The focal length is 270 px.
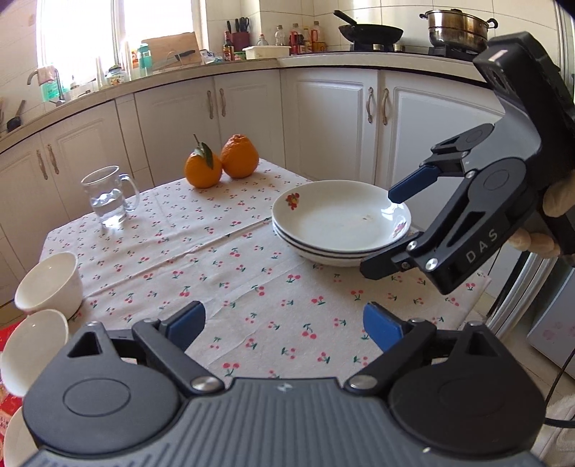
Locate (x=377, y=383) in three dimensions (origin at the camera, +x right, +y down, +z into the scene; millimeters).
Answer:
(23, 35, 57)

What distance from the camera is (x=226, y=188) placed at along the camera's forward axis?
517 millimetres

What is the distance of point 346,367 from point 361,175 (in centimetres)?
101.0

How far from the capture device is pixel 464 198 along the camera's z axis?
131mm

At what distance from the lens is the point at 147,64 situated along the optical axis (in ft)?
3.186

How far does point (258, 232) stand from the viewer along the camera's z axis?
15.17 inches

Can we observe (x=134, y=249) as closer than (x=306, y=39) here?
Yes

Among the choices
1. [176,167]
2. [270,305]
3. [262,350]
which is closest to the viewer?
[262,350]

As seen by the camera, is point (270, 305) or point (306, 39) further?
point (306, 39)

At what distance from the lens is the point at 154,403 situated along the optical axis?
0.046 metres

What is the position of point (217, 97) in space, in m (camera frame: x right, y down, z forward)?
(-0.316, -0.680, 1.113)

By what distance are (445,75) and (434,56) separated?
7.6 centimetres

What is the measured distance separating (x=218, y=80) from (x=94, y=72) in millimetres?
811

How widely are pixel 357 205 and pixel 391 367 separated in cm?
35.8

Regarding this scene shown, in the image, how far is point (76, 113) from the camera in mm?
752

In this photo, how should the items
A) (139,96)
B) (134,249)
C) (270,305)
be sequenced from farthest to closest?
(139,96), (134,249), (270,305)

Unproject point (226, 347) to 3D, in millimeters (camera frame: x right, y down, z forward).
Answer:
(-54, 98, 230)

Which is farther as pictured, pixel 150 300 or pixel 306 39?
pixel 306 39

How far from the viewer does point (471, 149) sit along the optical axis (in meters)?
0.157

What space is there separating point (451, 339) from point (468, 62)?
80.4cm

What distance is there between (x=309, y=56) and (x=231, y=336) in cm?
115.2

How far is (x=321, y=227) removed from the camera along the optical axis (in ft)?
1.243

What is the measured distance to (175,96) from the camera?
99.1 centimetres
